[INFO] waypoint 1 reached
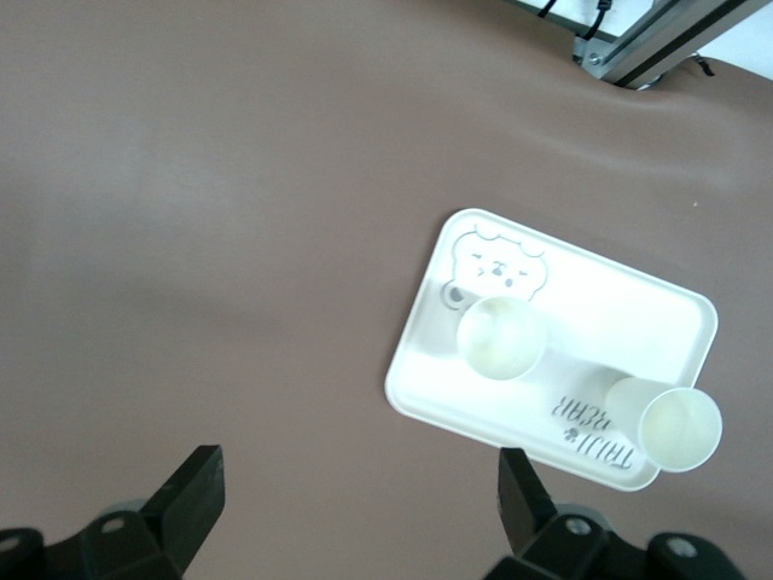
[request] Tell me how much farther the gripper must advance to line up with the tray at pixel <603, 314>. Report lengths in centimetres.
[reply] approx. 32.8 cm
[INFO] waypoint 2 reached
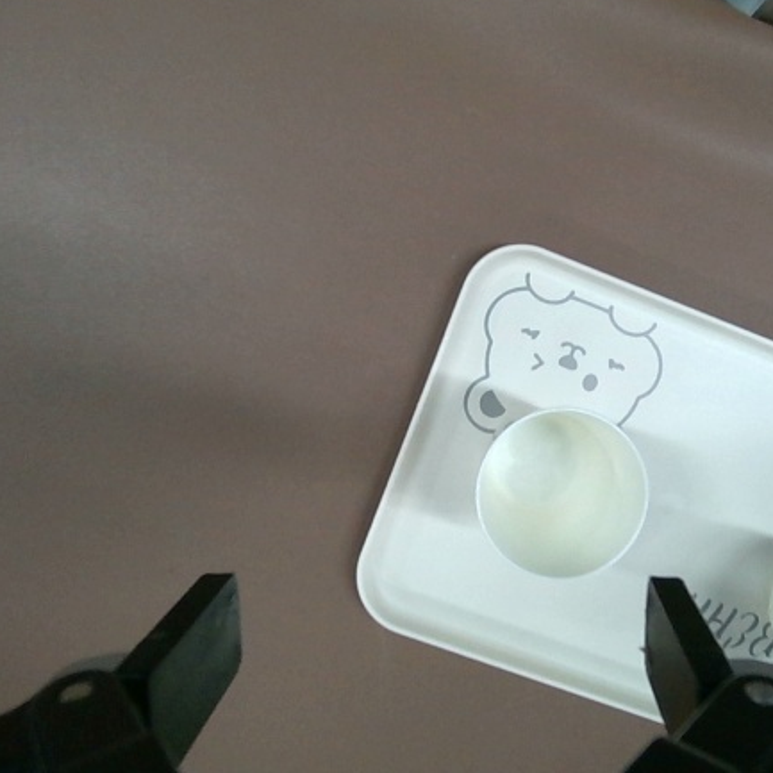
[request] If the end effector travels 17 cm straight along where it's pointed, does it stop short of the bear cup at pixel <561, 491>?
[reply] yes
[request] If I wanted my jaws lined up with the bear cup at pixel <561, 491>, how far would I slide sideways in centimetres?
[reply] right: 5.2 cm
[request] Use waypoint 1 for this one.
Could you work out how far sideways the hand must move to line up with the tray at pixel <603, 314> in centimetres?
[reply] right: 23.3 cm
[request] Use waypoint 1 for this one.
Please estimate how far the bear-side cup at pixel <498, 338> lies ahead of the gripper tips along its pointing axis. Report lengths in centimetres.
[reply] approx. 32.1 cm
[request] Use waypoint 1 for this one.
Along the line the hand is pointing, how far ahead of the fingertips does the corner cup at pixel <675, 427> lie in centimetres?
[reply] approx. 28.4 cm
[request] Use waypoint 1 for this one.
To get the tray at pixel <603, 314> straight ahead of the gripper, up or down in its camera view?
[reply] up
